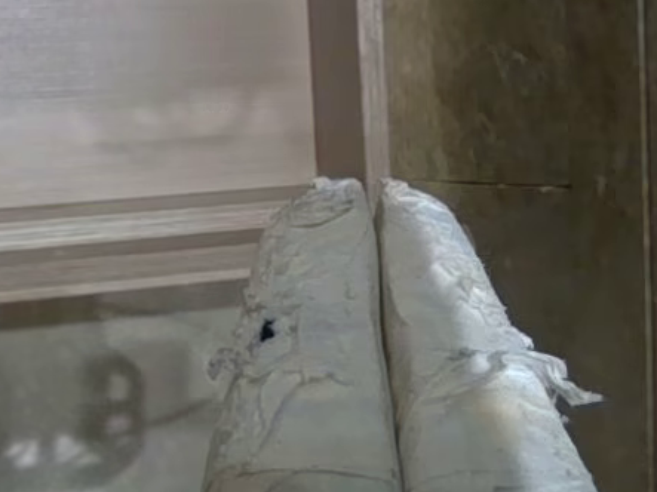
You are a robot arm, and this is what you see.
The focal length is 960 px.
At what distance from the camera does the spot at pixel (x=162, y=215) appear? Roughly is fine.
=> 63 cm, roughly.
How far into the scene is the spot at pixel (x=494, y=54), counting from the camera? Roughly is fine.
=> It's 74 cm away.
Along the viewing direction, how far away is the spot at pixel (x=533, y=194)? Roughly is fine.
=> The depth is 70 cm.
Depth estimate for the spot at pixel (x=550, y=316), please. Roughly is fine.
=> Roughly 69 cm.
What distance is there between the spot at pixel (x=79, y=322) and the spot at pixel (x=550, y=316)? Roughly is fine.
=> 51 cm or so.
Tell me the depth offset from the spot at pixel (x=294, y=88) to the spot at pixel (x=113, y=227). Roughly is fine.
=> About -15 cm.
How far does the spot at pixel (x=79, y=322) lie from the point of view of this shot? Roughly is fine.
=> Roughly 99 cm from the viewpoint.
